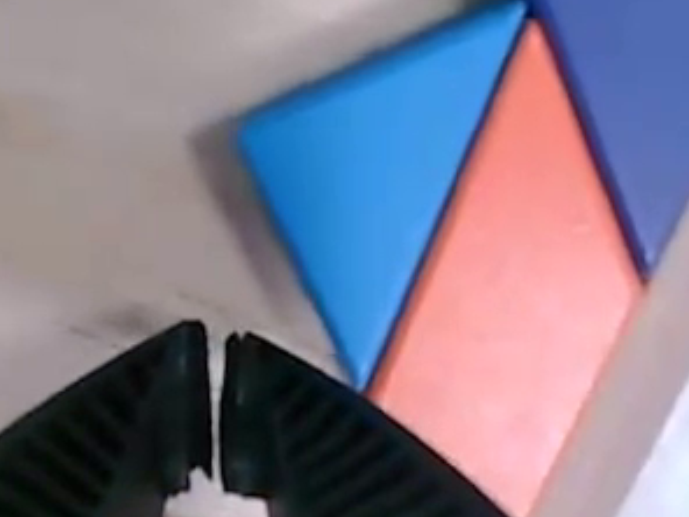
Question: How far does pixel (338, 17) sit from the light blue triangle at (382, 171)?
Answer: Approximately 18 mm.

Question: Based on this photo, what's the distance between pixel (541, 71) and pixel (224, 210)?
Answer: Approximately 39 mm.

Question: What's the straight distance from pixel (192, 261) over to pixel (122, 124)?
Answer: Approximately 18 mm.

